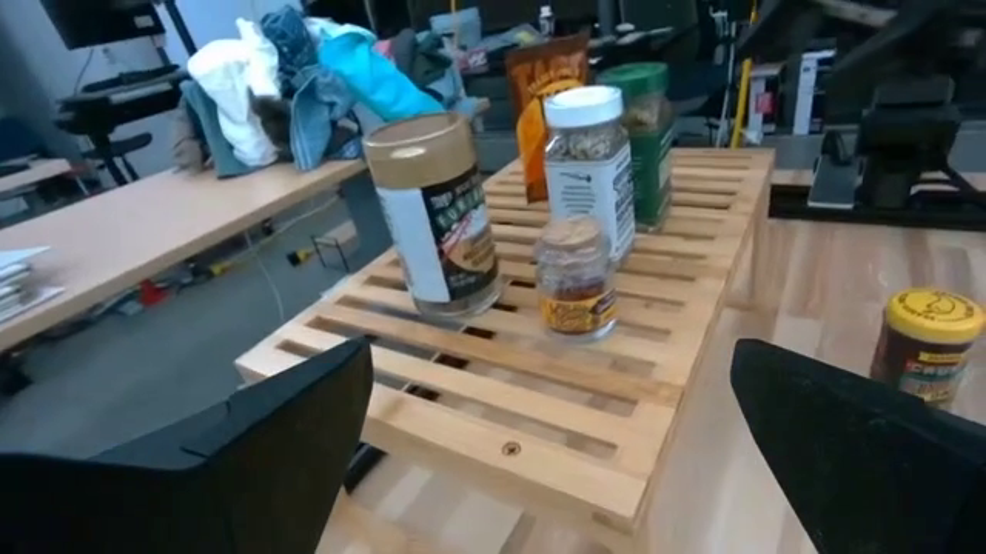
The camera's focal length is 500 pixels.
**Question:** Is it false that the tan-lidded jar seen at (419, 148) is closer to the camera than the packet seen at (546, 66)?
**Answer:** no

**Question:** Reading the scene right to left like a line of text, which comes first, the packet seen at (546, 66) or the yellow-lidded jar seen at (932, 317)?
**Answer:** the yellow-lidded jar

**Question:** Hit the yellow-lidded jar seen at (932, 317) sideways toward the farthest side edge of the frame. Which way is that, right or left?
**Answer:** left

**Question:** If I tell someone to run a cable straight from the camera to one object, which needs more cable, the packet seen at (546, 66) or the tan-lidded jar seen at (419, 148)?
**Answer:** the packet

